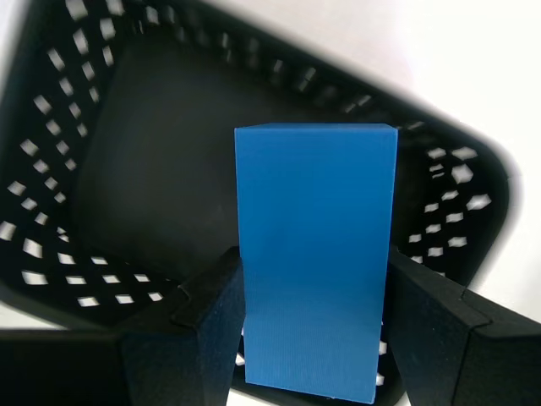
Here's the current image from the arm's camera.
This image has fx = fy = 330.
<question>Estimate the distance between the camera and the surface at [287, 222]. Round it.</question>
<answer>9 cm.</answer>
<question>If I drew a straight line from the surface at [325, 136] to the block at [314, 253], how long would it be? Round it.</question>
<answer>3 cm.</answer>
